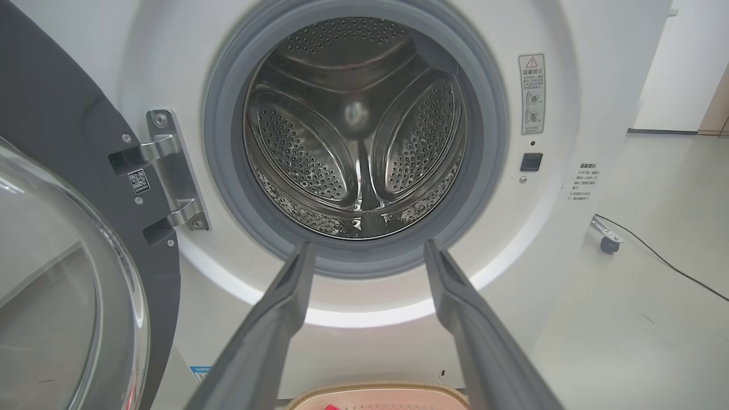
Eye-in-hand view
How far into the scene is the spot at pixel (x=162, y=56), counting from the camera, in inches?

approximately 9.5 inches

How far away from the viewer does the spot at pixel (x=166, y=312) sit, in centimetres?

approximately 27.2 centimetres

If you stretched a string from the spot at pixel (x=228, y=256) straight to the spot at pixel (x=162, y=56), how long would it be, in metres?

approximately 0.224 metres

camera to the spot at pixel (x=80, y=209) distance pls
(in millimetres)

approximately 140 millimetres

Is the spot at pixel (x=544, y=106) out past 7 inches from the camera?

yes

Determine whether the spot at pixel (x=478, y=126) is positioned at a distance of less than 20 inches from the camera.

yes

